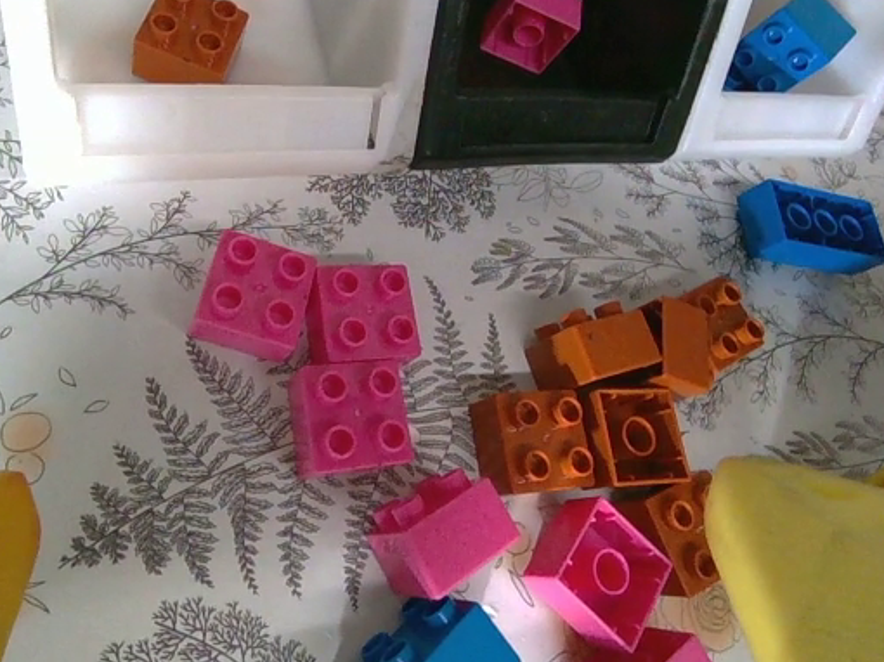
In terms of the image's left and right, which way does the pink brick at <434, 538> go to reach the blue lego at <799, 226>?
right
Against the pink brick at <434, 538>, is the orange brick at <191, 30> positioned right or left in this shot?
left
To avoid the pink brick at <434, 538>, does the gripper need to move down or up in the image?
up
The blue lego at <799, 226> is where the pink brick at <434, 538> needs to go. Does it have to move closer to the camera or farther from the camera?
farther
From what you can see on screen, is the orange brick at <191, 30> up or down from the blue lego at <799, 226>?
up
